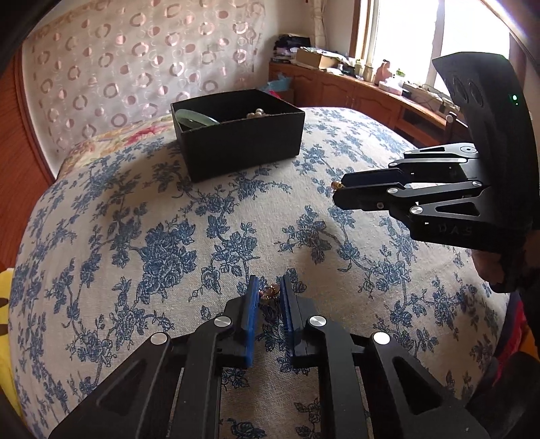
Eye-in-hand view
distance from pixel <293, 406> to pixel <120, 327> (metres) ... 0.120
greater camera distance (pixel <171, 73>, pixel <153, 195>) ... pixel <171, 73>
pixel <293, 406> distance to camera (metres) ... 0.084
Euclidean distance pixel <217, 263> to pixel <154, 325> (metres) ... 0.062
